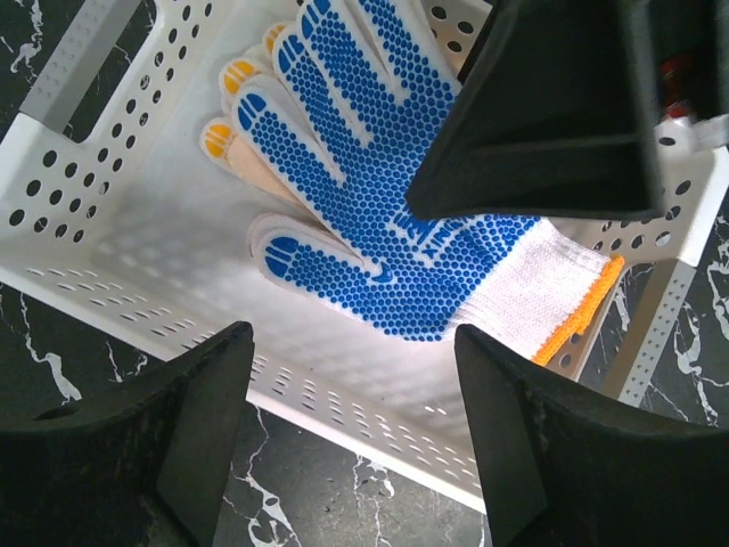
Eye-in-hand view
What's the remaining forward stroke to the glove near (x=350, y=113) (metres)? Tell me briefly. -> 0.132m ahead.
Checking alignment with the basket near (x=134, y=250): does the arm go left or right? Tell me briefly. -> Going by the photo, left.
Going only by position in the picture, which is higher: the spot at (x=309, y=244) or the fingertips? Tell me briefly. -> The spot at (x=309, y=244) is higher in the picture.
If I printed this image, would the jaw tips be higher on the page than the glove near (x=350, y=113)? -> No.
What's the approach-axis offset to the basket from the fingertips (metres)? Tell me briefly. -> 0.098m in the pointing direction.
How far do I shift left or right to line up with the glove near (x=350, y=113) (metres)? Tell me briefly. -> Approximately 0.003m to the left.
